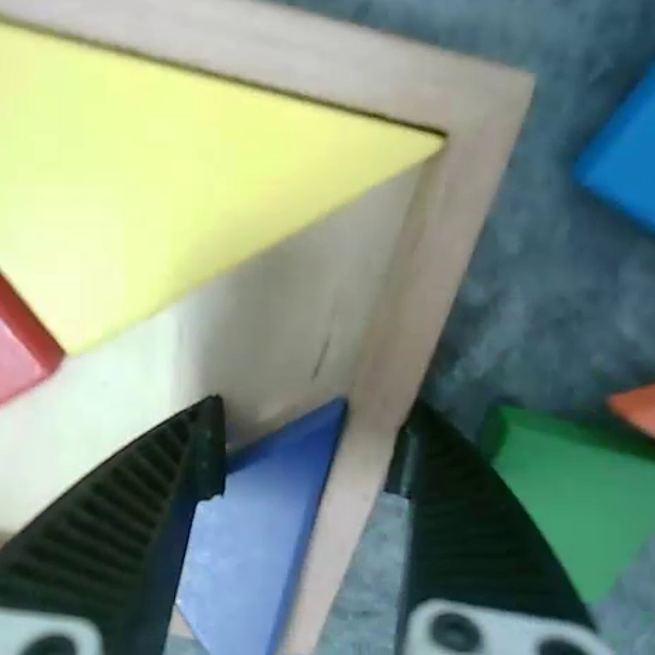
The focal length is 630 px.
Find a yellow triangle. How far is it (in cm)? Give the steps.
Position in the image: (114, 178)
Edge pixels: (55, 336), (128, 55)
Size in pixels = √((128 - 55)² + (336 - 55)²) = 290 px
True size ≈ 4.6 cm
Distance = focal length · true size / size in pixels = 630 · 4.6 / 290 = 10.0 cm
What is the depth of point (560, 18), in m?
0.095
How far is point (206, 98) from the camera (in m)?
0.091
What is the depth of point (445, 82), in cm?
9.0
